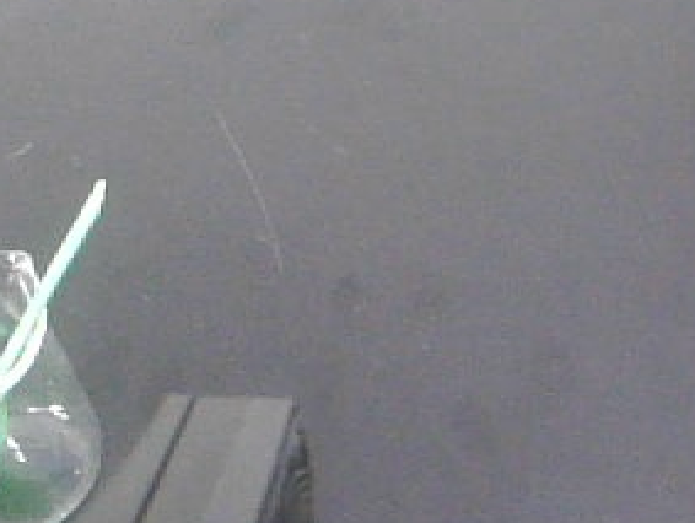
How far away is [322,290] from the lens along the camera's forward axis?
35.2cm

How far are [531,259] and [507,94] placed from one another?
0.069 m

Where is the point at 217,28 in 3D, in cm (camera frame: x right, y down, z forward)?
(-4.5, -8.2, 43.0)

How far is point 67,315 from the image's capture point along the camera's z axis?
0.360 meters

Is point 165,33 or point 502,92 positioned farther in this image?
point 165,33

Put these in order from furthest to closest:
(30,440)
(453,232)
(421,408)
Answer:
(453,232) → (421,408) → (30,440)

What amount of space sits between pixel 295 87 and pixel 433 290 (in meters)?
0.099

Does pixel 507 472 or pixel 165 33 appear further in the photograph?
pixel 165 33

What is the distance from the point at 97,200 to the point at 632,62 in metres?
0.197

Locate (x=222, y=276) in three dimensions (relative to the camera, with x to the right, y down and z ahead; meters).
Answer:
(-0.036, 0.004, 0.361)

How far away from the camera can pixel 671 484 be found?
301 millimetres

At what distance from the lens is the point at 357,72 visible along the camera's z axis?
407 mm

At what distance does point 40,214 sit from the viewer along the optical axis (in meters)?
0.385

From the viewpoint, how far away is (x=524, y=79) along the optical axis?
39.6 cm

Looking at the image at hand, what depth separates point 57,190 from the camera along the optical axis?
1.283 ft

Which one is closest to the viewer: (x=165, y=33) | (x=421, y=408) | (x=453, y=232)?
(x=421, y=408)

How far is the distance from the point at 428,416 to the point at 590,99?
12.6 cm

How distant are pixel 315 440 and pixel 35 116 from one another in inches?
6.28

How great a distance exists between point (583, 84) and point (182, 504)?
1.018ft

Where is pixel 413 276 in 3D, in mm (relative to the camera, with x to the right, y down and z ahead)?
(19, 4, 351)

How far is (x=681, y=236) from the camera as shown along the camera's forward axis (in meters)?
0.347

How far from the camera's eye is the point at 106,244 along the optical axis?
374 millimetres

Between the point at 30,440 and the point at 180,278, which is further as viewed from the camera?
the point at 180,278
